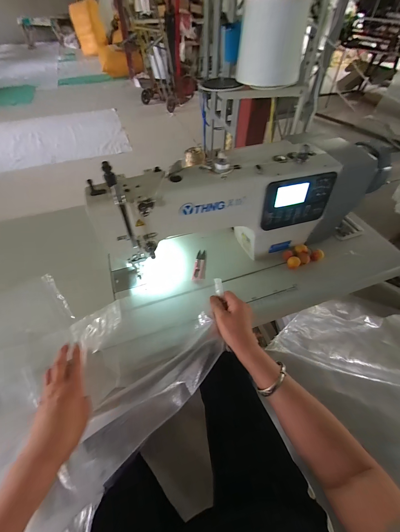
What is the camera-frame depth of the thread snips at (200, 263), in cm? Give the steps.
Edge pixels: (203, 250), (198, 280)
Real span across the line of sight ≈ 7.6 cm
Span in pixels = √((203 − 198)² + (280 − 250)²) = 30 px
Focal length ≈ 230 px
Distance from the camera = focal length × real span / span in pixels = 230 × 7.6 / 30 = 58.3 cm
